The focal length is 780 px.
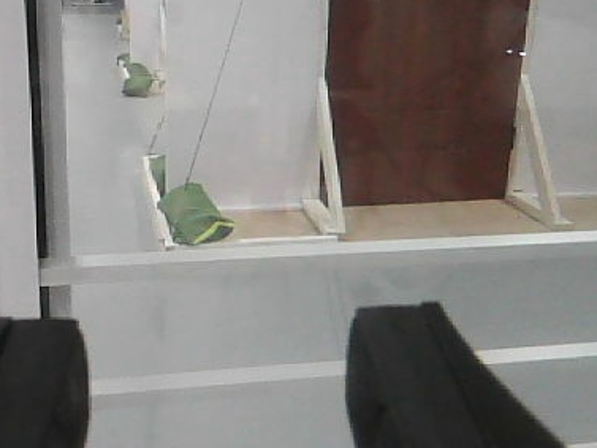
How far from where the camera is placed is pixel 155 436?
408 mm

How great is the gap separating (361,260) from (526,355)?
0.372 ft

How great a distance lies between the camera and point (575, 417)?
0.469 meters

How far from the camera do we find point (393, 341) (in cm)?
10.6

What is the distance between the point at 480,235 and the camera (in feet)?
1.376

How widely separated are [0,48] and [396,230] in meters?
0.215

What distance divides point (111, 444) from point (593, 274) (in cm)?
26.4

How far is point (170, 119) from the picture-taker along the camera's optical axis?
0.386 metres

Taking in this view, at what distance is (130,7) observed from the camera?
1.174ft

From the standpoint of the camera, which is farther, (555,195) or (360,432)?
(555,195)

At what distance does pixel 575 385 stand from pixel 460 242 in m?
0.114

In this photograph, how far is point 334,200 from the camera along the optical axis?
1.400ft

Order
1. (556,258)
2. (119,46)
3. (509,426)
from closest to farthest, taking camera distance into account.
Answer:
1. (509,426)
2. (119,46)
3. (556,258)

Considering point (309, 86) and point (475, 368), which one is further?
point (309, 86)

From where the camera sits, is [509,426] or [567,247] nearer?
[509,426]

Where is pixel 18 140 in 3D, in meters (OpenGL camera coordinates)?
(-0.123, 0.036, -0.333)

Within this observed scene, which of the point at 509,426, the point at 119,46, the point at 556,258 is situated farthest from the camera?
the point at 556,258

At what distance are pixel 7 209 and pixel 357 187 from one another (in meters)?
0.188

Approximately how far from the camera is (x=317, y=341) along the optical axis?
0.414 meters

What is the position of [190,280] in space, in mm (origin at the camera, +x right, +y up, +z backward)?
(-53, -28, -384)

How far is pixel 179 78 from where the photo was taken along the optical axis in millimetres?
392

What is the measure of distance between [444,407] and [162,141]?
1.030ft

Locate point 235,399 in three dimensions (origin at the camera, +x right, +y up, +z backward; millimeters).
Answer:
(-33, -91, -413)
